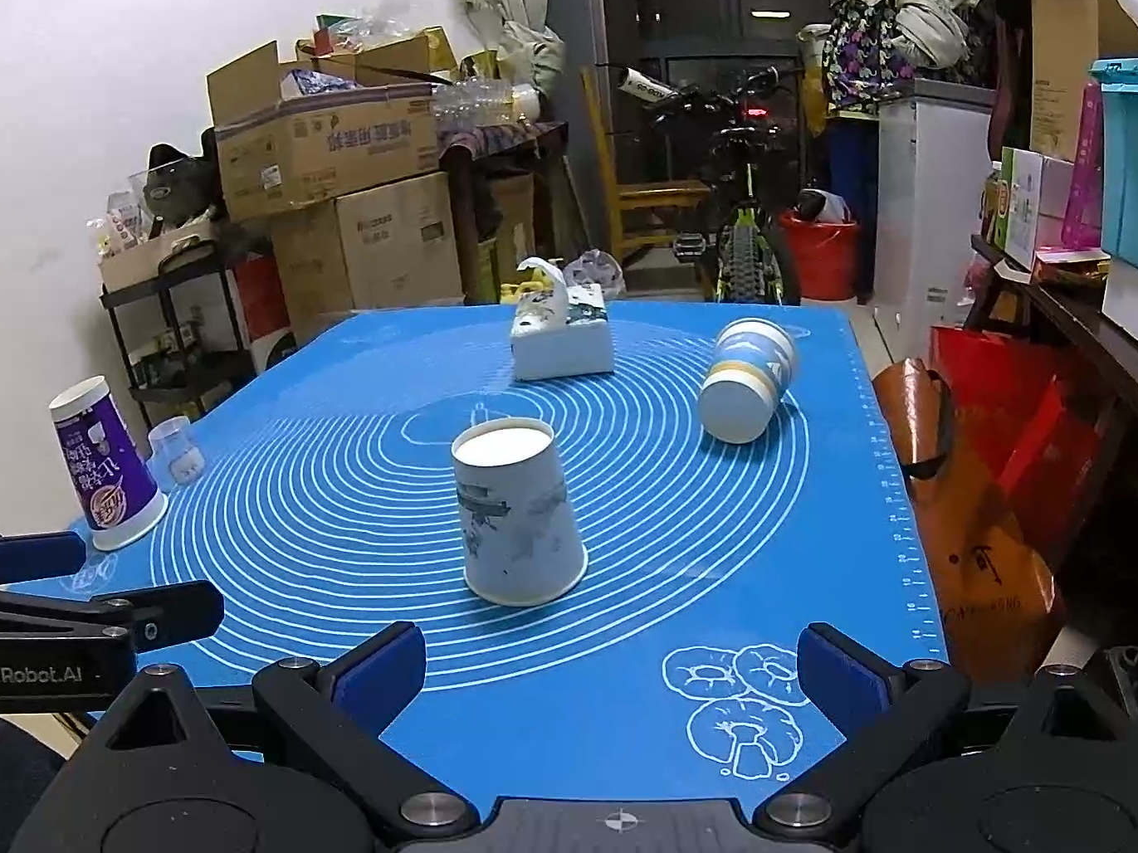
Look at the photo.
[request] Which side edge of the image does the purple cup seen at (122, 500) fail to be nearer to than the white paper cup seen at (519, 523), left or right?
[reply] Right
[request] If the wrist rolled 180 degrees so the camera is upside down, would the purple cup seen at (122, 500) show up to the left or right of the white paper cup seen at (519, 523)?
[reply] Right
